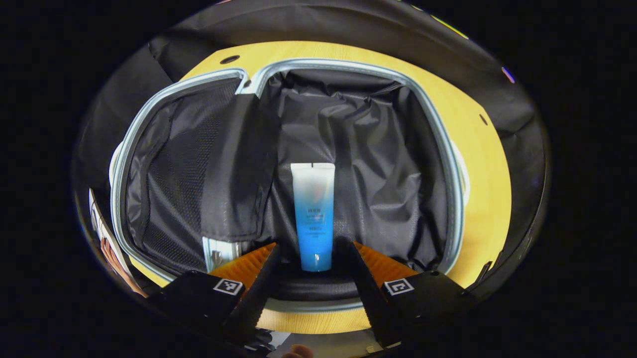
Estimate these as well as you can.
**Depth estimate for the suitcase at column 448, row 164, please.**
About 13.6 centimetres.

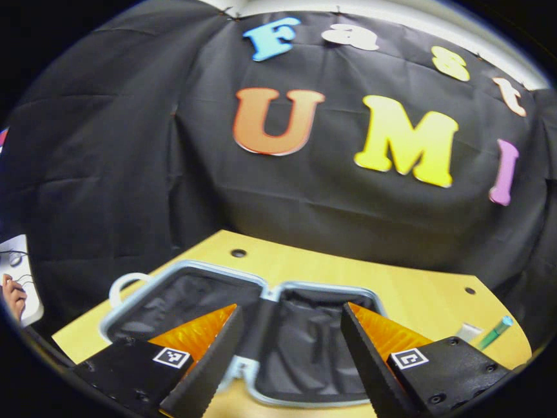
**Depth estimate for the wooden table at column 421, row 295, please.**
About 43.3 centimetres.

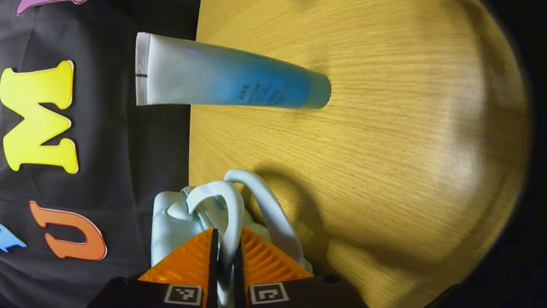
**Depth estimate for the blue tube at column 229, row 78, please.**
About 9.1 centimetres.

